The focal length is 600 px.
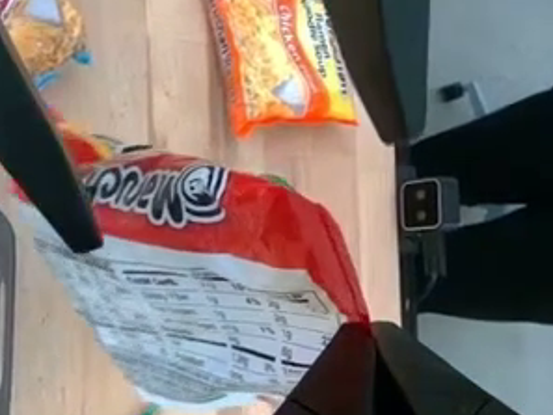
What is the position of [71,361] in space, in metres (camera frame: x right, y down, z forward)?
(-0.131, 0.100, 0.390)

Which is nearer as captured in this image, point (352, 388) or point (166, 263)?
point (352, 388)

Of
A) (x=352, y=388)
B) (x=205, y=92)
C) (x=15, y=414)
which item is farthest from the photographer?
(x=205, y=92)

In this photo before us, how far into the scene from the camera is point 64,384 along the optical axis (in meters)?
0.386

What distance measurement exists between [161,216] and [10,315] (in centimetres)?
29.5

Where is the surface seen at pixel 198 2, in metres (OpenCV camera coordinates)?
(-0.058, -0.153, 0.463)

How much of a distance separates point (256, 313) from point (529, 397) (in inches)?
72.82

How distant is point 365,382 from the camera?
7.9cm

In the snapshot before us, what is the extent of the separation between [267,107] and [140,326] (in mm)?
322

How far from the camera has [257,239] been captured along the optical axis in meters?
0.111

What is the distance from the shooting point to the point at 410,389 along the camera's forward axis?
0.076 metres

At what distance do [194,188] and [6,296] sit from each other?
301mm

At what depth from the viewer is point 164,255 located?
0.122 metres

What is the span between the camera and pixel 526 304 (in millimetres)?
904

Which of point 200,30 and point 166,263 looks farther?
point 200,30

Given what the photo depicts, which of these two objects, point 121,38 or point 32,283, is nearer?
point 32,283

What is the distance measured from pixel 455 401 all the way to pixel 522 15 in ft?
7.243

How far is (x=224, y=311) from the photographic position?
0.396ft

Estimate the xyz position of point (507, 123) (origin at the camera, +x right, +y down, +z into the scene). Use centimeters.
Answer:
(38.1, -13.8, 98.1)

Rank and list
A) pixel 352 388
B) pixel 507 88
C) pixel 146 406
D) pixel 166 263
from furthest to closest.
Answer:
pixel 507 88 → pixel 146 406 → pixel 166 263 → pixel 352 388

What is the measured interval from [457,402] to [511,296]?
0.921 meters

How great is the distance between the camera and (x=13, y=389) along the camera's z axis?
0.370 meters

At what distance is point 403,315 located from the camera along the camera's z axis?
54.2cm
